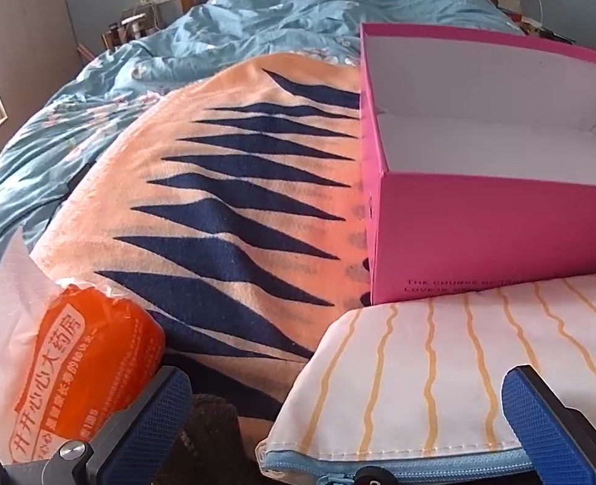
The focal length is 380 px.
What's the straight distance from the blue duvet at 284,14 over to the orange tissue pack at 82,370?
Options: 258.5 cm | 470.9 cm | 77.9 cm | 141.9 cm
141.9 cm
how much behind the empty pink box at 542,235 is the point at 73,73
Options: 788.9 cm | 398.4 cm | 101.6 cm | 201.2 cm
201.2 cm
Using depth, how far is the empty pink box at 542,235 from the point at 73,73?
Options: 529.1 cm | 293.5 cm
293.5 cm
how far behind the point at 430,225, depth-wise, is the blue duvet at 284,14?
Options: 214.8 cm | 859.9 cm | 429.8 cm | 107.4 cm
107.4 cm
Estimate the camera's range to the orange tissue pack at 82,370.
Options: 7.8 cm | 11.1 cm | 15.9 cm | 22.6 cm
15.9 cm
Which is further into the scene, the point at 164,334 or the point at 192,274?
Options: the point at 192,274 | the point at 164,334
the point at 192,274
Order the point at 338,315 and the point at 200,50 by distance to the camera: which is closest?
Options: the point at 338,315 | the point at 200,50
the point at 338,315
